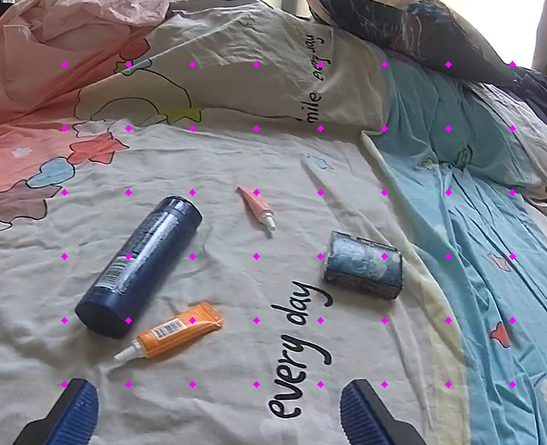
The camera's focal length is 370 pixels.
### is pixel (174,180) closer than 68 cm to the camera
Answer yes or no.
yes

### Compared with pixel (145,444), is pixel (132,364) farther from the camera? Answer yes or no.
yes

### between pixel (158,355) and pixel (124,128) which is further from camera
pixel (124,128)

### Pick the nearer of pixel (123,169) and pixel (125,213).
pixel (125,213)

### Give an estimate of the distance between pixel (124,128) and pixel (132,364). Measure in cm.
36.2 cm

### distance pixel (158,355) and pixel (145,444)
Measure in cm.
5.9 cm

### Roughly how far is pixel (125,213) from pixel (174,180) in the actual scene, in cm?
7.3 cm

